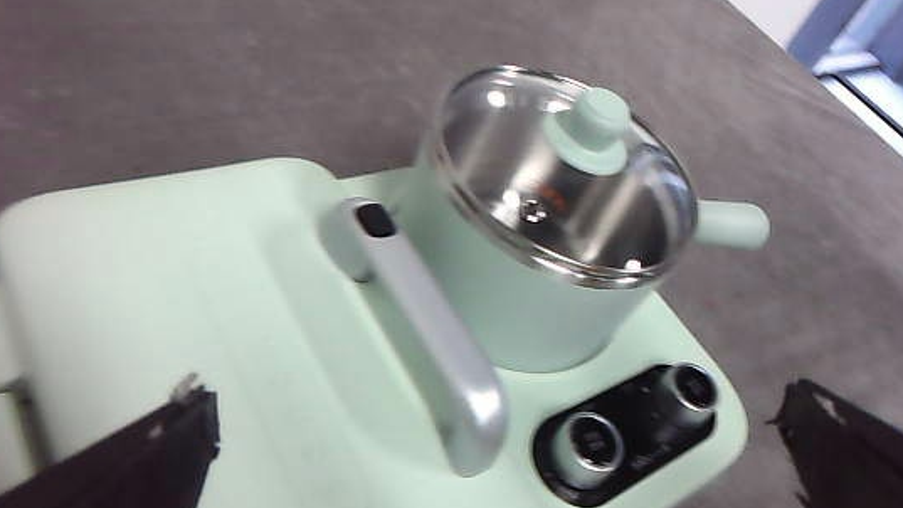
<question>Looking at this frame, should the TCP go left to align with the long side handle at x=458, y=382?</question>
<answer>Yes</answer>
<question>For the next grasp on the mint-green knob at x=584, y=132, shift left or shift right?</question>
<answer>right</answer>
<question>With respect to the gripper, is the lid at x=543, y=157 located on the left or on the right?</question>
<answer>right</answer>
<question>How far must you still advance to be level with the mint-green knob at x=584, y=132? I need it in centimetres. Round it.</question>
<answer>28</answer>
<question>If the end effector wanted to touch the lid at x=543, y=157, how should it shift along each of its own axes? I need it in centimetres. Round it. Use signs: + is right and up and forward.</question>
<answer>(2, -4, 29)</answer>
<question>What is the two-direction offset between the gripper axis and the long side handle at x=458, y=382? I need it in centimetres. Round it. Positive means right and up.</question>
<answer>(-2, -10)</answer>
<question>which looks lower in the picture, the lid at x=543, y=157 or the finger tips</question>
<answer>The finger tips</answer>
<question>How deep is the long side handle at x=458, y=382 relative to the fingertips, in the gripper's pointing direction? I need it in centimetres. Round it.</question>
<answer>17</answer>
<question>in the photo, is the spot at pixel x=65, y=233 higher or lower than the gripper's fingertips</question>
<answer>Higher</answer>
